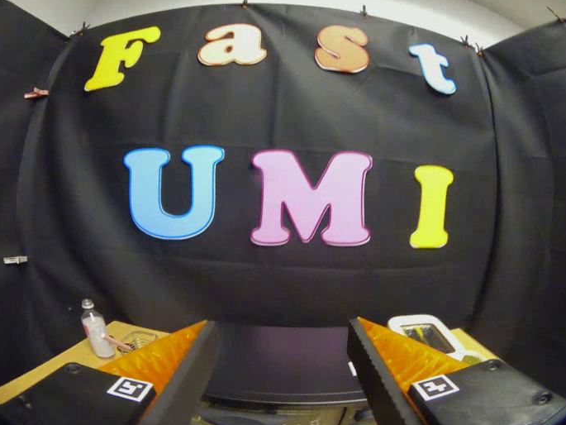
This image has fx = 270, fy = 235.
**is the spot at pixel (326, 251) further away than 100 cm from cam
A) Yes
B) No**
B

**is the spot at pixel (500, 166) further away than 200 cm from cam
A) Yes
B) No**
B

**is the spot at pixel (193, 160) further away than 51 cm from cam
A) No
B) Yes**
B

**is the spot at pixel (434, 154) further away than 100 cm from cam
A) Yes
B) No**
B

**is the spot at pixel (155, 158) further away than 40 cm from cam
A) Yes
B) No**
A

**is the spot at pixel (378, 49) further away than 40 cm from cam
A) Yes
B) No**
A

